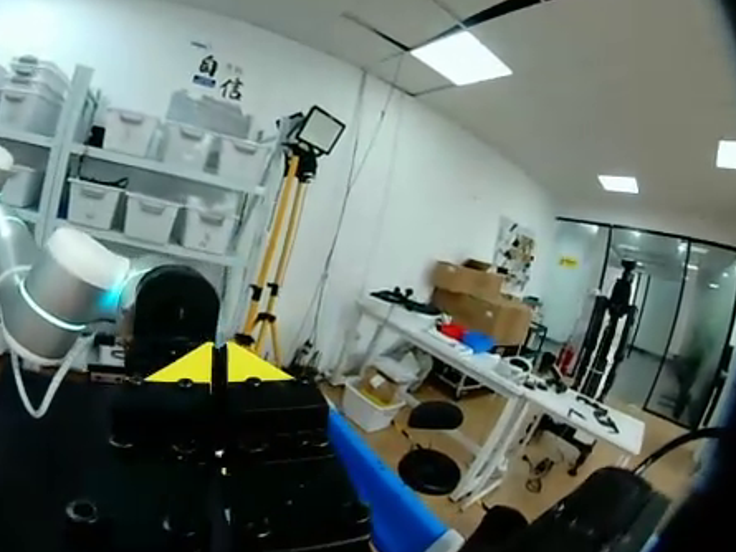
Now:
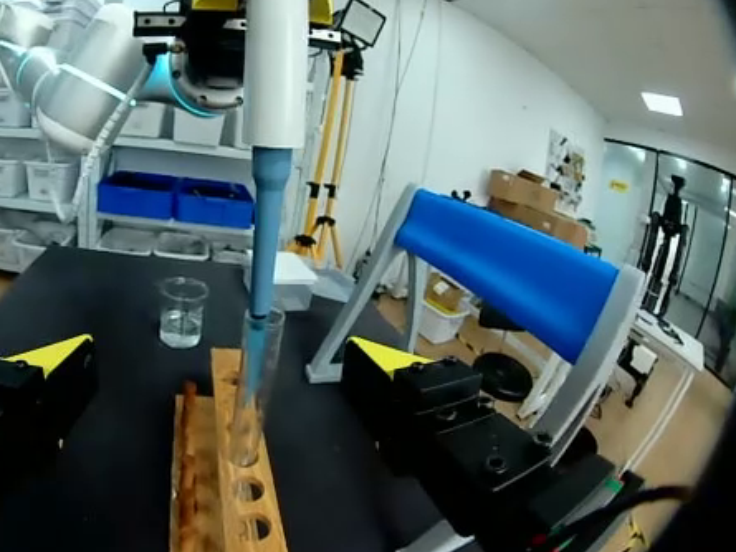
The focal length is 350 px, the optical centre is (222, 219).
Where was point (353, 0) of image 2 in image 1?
[314, 109]
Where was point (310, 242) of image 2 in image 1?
[248, 340]
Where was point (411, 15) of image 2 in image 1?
[371, 114]
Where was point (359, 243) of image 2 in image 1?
[299, 335]
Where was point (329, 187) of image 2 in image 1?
[273, 286]
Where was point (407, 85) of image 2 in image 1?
[359, 181]
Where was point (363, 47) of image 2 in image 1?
[318, 154]
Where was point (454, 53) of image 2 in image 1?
[409, 149]
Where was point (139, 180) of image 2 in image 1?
hidden
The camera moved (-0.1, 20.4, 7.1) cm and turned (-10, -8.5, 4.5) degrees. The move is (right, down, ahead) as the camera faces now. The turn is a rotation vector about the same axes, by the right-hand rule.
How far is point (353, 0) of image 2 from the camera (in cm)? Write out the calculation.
In image 1: (314, 109)
Lens distortion: too large to triangulate
Estimated depth ≈ 134.6 cm
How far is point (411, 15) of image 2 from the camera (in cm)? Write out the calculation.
In image 1: (371, 114)
Lens distortion: too large to triangulate
Estimated depth ≈ 219.0 cm
